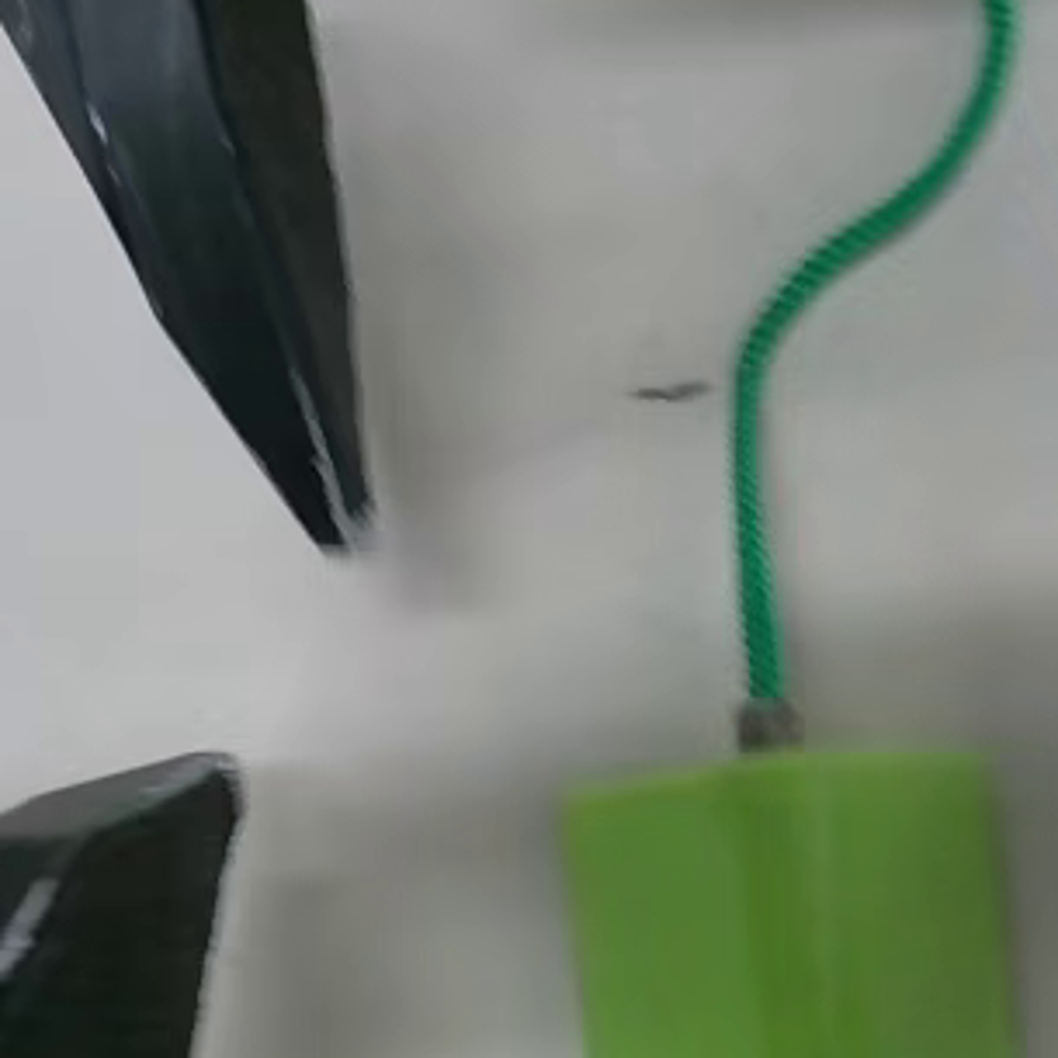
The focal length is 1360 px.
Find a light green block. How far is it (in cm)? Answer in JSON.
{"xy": [785, 914], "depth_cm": 8.5}
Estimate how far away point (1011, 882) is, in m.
0.098
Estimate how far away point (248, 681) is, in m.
0.110
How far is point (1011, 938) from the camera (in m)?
0.097
